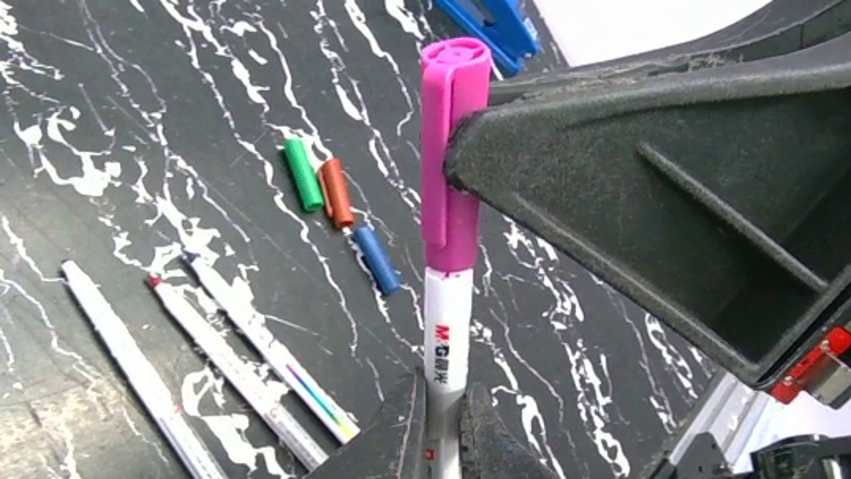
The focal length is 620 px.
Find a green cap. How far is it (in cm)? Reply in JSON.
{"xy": [306, 179], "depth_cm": 35.4}
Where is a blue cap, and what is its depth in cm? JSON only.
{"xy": [386, 279], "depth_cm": 36.9}
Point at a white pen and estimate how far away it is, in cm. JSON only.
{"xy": [147, 384], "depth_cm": 26.0}
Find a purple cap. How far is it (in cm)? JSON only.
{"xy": [459, 62], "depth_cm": 10.4}
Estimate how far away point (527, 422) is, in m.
0.418
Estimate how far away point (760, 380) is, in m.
0.129
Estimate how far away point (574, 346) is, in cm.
48.5
